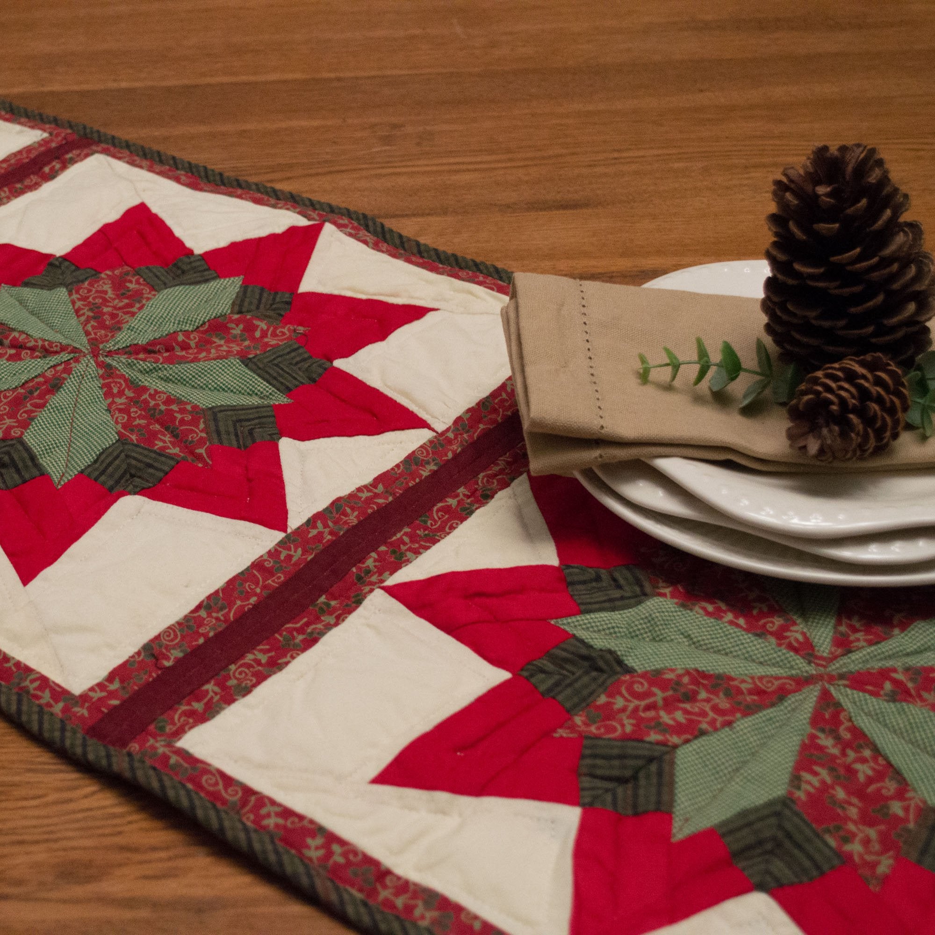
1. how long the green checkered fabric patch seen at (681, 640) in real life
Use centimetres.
12.9
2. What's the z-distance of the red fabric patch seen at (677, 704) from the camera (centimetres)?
74.1
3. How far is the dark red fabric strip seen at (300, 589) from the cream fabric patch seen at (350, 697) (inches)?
3.3
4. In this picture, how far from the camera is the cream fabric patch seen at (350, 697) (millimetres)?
749
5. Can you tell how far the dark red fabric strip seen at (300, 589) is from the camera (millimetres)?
811
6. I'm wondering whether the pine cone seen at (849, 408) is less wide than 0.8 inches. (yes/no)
No
